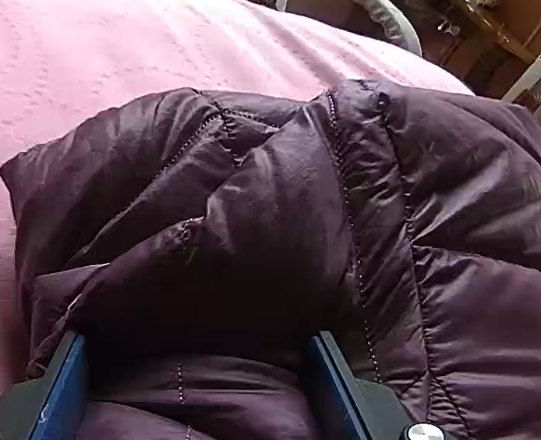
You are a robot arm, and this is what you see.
Please verify whether the lens is less than 20 centimetres from the spot at pixel (x=455, y=237).
(A) Yes
(B) No
(A)
How far into the scene is the spot at pixel (x=447, y=182), counting from the camera?
(A) 23.3 centimetres
(B) 13.8 centimetres
(B)
What distance is the spot at pixel (x=209, y=418) from the camera at?
(A) 6.4 centimetres
(B) 4.0 centimetres
(C) 10.3 centimetres
(C)
Camera-wise, the spot at pixel (x=472, y=383) or the spot at pixel (x=413, y=46), which is closer?
(A) the spot at pixel (x=413, y=46)
(B) the spot at pixel (x=472, y=383)
(B)
Work out how far the spot at pixel (x=525, y=333) is from the camera's viewpoint.
(A) 5.7 centimetres
(B) 47.6 centimetres
(C) 23.5 centimetres
(D) 11.6 centimetres
(D)
How far is the spot at pixel (x=142, y=226) from me, looking through this camera?
(A) 12.0 centimetres
(B) 19.6 centimetres
(C) 32.0 centimetres
(A)
